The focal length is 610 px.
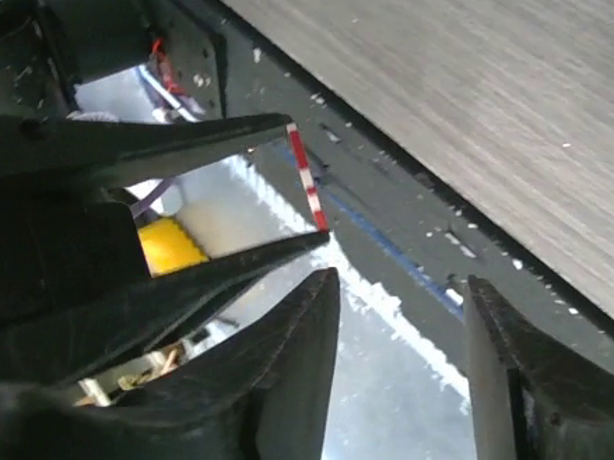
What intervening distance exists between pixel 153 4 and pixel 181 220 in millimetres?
272

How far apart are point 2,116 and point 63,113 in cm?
24.5

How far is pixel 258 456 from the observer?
74 mm

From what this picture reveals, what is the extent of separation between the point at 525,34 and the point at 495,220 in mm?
87

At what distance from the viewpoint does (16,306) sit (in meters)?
0.200

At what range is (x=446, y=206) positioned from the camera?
10.99 inches

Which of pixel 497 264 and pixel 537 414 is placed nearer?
pixel 537 414

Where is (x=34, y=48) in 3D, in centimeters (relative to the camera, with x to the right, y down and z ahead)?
(-15.9, -10.9, 38.7)

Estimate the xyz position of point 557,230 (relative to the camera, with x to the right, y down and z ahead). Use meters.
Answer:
(0.099, 0.000, 0.227)

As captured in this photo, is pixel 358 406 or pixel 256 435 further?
pixel 358 406

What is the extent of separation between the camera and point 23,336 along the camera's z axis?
18.3cm

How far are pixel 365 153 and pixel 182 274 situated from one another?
139 millimetres

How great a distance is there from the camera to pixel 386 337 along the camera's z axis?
39.4cm

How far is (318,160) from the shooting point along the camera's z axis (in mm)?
361

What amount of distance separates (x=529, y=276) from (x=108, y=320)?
167 mm

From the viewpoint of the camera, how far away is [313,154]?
1.193 feet

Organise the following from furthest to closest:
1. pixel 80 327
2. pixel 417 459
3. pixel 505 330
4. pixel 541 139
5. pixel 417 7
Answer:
pixel 417 459 > pixel 417 7 > pixel 541 139 > pixel 80 327 > pixel 505 330

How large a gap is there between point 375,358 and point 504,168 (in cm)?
22.4

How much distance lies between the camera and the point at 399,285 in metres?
0.348

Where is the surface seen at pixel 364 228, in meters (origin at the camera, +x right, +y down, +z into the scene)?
(0.034, -0.001, 0.349)

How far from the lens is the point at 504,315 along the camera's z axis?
104 millimetres

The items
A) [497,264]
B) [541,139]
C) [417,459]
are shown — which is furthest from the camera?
[417,459]

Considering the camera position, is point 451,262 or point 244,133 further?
point 451,262
